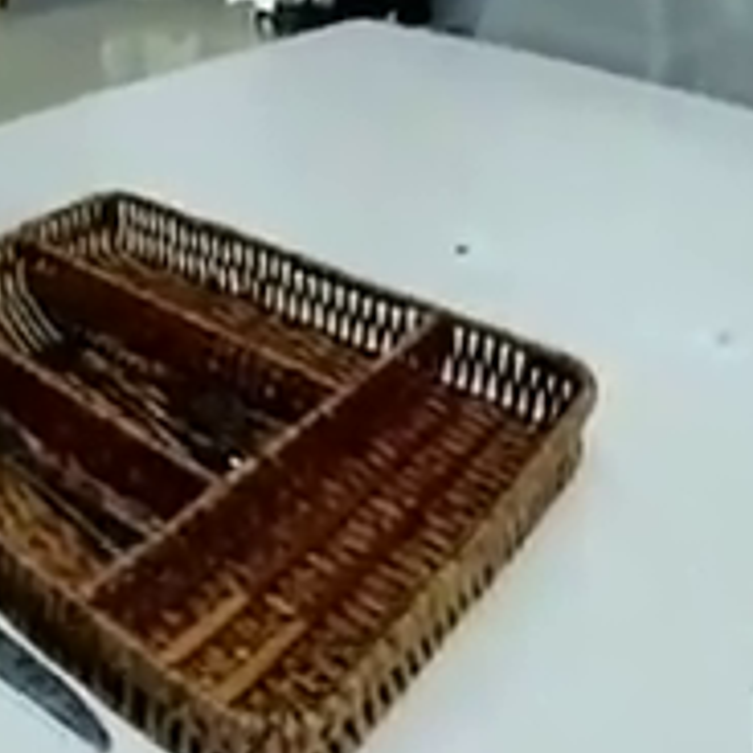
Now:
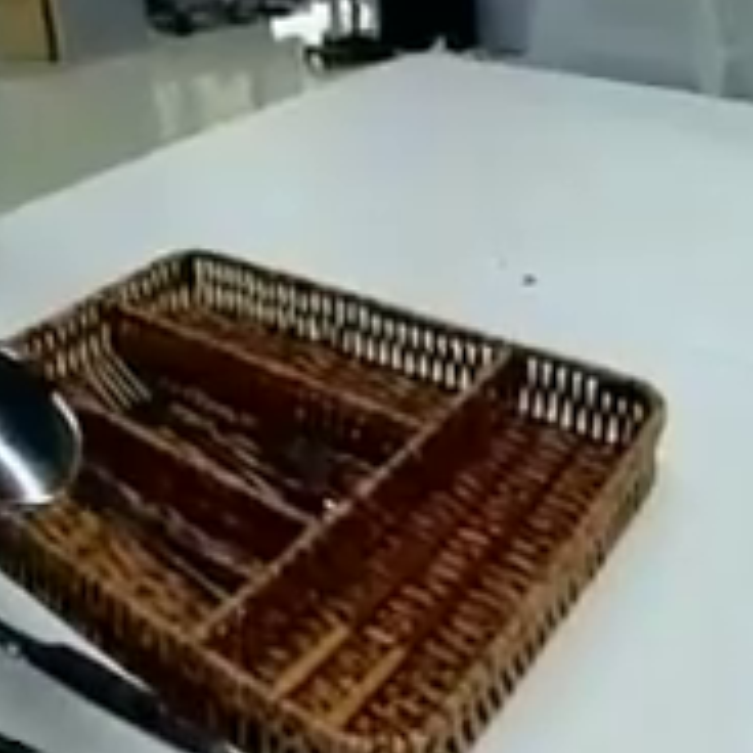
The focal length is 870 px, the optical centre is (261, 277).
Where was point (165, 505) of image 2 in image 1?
[66, 454]
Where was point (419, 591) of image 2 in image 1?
[324, 560]
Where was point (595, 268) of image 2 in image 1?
[531, 243]
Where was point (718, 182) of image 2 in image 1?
[662, 170]
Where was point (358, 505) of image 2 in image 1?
[265, 465]
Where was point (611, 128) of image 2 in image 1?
[558, 108]
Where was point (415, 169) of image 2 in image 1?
[354, 132]
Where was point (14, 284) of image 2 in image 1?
out of view
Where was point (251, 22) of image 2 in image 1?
out of view
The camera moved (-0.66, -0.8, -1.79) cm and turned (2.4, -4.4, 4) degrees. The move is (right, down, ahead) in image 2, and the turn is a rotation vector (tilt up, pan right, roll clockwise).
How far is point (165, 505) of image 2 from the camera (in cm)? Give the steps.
Match in image 1: (66, 454)
Lens distortion: small
Without the rotation = (66, 454) rotated by (-2.4, 4.4, -4) degrees = (147, 500)
Parallax in x = 147 - 165 = -18 px
Pixels from centre = 147 - 261 = -114 px
Depth = (focal length * move right - pixels from centre * move ahead) / parallax = (870 * (-0.66) - (-114) * (-1.79)) / (-18) = (-574.2 - 204.06) / (-18) = -778.26 / (-18) = 43.2 cm
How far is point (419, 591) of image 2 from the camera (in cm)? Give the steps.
Match in image 1: (324, 560)
Lens distortion: too large to triangulate
Estimated depth ~ 36.5 cm
